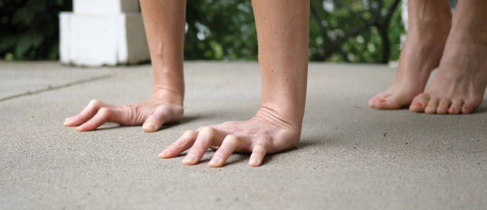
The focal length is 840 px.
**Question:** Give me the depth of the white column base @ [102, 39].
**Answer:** 2.39 m

